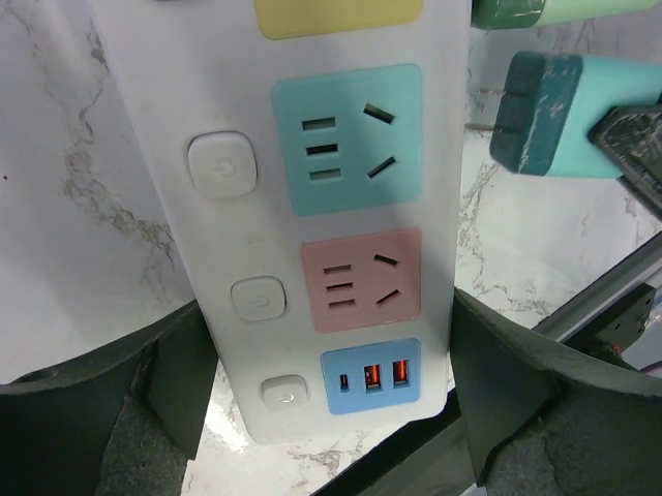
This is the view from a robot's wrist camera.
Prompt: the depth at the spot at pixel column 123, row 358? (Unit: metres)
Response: 0.09 m

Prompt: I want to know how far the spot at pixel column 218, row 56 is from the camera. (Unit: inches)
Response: 3 in

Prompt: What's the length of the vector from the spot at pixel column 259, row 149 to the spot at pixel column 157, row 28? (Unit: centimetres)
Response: 3 cm

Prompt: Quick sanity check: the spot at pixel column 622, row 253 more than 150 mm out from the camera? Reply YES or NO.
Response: YES

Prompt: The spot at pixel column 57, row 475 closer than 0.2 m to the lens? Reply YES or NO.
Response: YES

